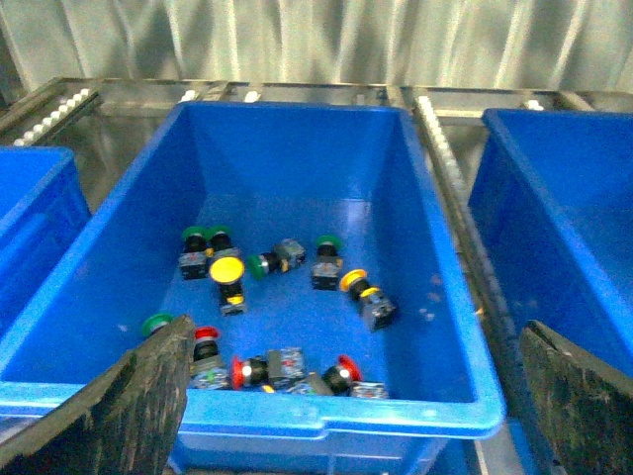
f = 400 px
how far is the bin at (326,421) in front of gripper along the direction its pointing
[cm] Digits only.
7.3
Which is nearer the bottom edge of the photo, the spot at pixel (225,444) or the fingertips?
the spot at pixel (225,444)
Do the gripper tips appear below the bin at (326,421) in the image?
no
